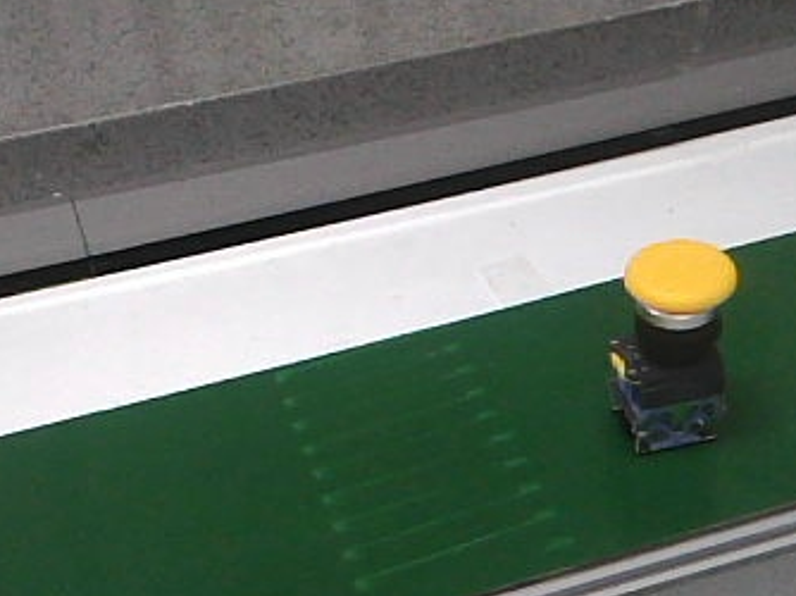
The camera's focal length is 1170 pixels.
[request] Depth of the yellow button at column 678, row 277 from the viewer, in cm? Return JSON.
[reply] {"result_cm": 41.2}
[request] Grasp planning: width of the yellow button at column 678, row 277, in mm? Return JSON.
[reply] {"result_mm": 38}
